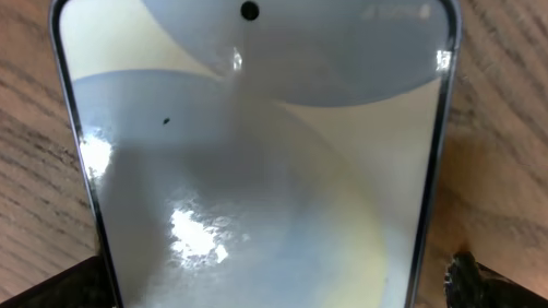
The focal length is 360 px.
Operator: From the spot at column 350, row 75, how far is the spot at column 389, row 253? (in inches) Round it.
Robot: 2
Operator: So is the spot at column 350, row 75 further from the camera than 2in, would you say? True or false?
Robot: true
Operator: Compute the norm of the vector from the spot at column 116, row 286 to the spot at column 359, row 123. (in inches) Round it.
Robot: 3
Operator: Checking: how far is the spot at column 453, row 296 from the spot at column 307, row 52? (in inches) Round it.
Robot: 3
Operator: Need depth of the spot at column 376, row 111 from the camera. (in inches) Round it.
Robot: 3
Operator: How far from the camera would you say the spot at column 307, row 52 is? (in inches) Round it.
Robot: 3
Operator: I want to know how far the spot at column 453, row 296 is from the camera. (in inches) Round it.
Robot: 4
